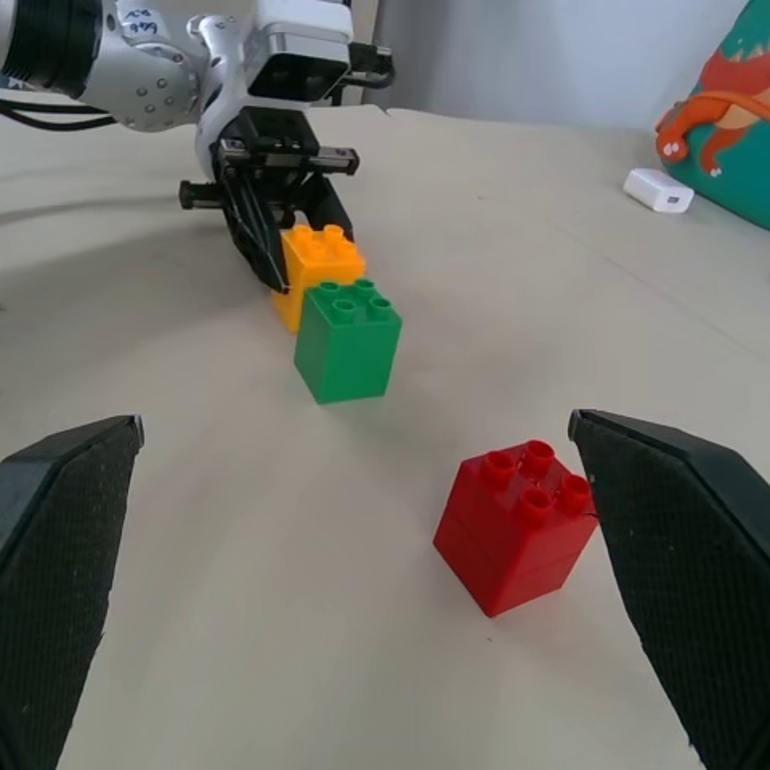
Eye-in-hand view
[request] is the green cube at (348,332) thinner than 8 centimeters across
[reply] yes
